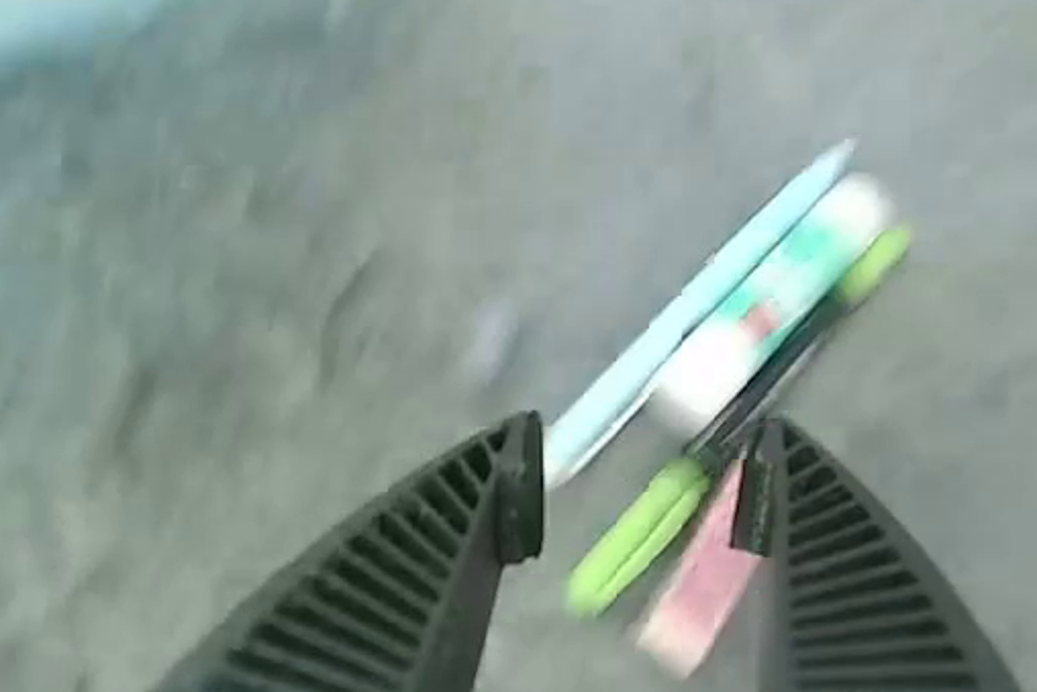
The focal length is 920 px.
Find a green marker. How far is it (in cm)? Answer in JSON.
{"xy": [635, 552], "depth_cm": 22.8}
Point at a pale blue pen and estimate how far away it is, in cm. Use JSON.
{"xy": [697, 307], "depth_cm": 25.0}
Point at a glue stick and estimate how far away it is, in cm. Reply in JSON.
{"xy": [780, 299], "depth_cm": 24.7}
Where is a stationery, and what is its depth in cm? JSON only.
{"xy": [750, 337], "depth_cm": 24.1}
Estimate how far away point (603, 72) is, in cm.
28.1
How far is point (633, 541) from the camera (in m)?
0.229
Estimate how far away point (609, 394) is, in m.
0.241
